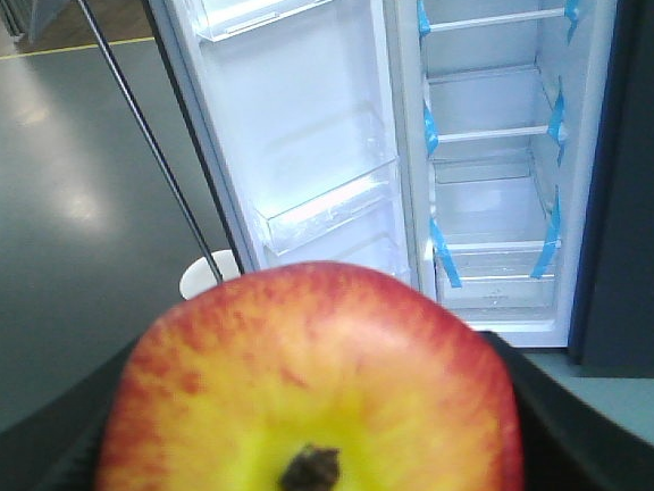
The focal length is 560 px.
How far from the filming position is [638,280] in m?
1.210

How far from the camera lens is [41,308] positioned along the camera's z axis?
6.741 feet

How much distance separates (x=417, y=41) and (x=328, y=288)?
107.7 cm

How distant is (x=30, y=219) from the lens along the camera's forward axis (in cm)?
254.4

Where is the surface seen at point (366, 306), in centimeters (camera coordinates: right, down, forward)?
(0.6, 1.0, 9.0)

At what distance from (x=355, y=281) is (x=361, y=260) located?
106.7cm

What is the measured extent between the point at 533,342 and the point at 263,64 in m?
1.061

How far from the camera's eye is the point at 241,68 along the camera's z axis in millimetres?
825

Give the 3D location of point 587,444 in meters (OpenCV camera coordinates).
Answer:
(0.035, 0.027, 0.077)

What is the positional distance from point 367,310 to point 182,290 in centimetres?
191.4

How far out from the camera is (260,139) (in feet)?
2.974

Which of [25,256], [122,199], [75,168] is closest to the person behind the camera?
[25,256]

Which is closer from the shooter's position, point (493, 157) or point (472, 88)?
point (472, 88)

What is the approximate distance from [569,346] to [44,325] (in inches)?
66.51

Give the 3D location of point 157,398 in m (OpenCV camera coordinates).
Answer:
(-0.025, 0.022, 0.083)

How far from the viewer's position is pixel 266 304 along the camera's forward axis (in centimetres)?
9.0

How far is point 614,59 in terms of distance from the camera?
0.961 meters

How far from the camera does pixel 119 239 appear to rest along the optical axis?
2299mm

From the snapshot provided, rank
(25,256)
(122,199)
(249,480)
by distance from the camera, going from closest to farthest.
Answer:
(249,480) → (25,256) → (122,199)

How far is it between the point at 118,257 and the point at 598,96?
1794 mm

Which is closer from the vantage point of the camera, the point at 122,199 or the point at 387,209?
the point at 387,209

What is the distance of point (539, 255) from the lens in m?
1.365
